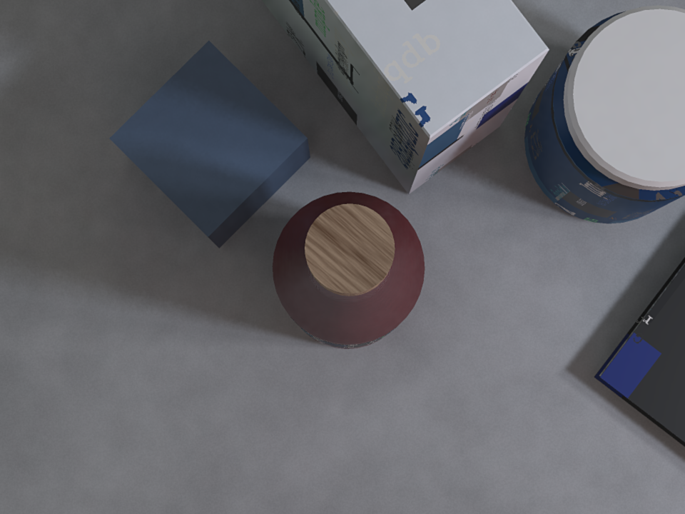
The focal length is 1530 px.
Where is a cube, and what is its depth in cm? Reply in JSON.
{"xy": [213, 143], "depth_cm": 68.3}
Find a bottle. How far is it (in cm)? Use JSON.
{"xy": [348, 269], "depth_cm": 51.0}
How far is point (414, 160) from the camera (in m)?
0.645
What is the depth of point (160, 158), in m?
0.683
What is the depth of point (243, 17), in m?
0.751
